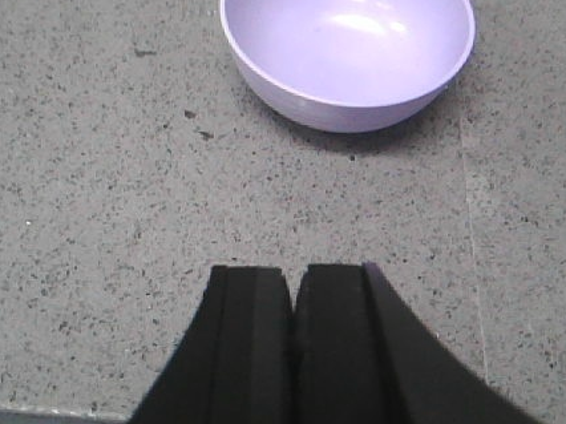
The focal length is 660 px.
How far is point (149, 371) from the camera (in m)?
0.287
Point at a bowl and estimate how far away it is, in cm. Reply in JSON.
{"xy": [348, 25], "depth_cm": 39.7}
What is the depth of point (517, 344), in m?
0.306
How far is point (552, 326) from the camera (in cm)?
31.3
